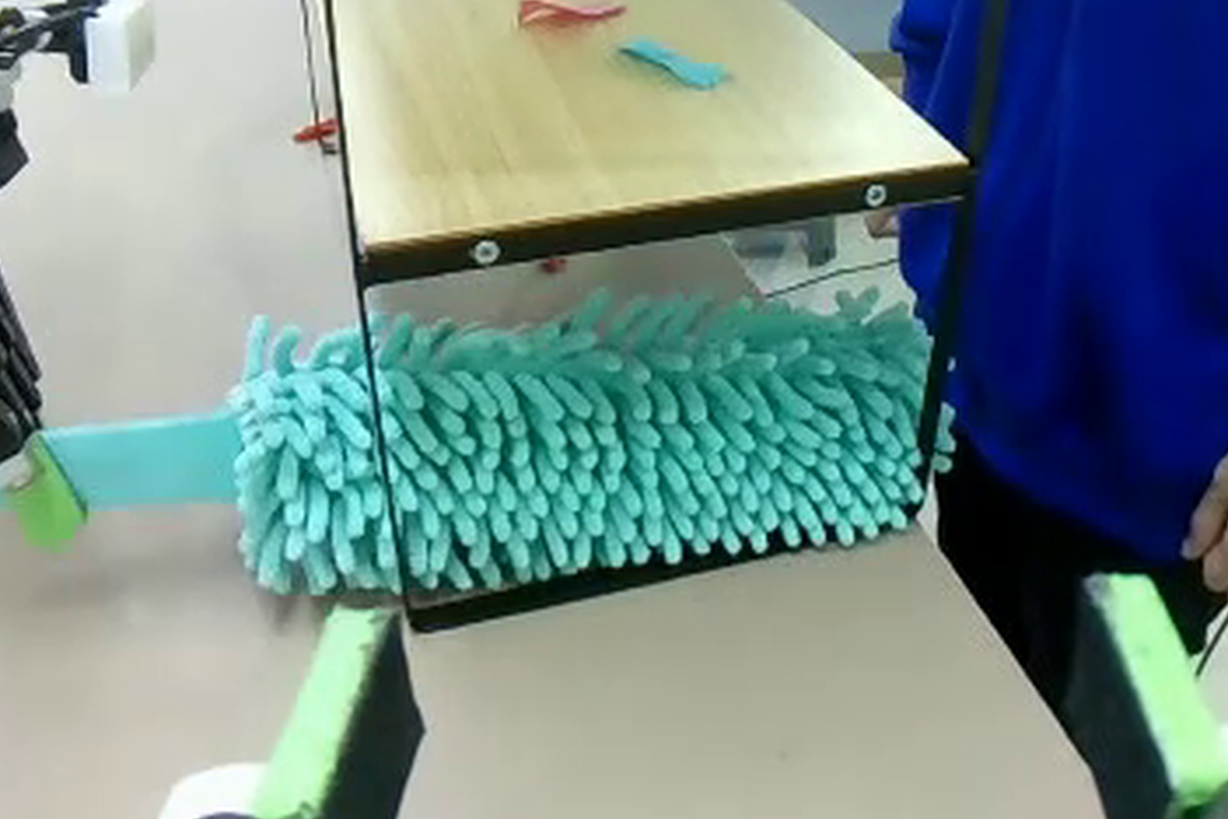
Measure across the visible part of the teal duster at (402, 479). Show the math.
Physical span ~ 9.8 cm
Edge pixels: (389, 323), (411, 588)
Span in pixels = sqrt((411 - 389)**2 + (588 - 323)**2) = 266 px
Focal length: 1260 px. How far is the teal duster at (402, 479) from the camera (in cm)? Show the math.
Distance = focal length * physical span / span in pixels = 1260 * 9.8 / 266 = 46.4 cm
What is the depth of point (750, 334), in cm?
48.1
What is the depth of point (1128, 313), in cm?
54.3
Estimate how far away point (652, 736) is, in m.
0.403
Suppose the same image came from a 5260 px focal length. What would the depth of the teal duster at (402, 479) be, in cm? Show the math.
Distance = focal length * physical span / span in pixels = 5260 * 9.8 / 266 = 193.8 cm
